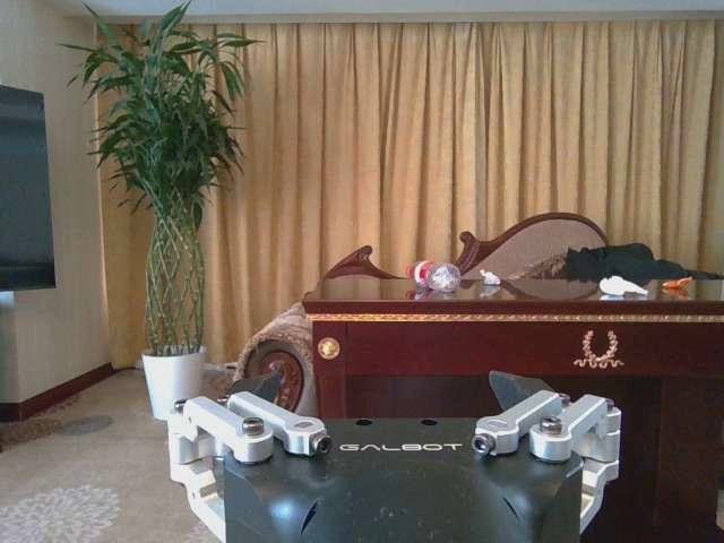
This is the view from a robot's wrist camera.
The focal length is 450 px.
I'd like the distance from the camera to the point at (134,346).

About 299.8 centimeters.

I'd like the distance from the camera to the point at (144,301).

About 298.3 centimeters.

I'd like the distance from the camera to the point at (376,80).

About 285.6 centimeters.

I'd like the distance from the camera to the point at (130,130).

About 210.3 centimeters.

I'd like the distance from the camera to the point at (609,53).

About 287.7 centimeters.

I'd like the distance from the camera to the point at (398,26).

About 285.1 centimeters.

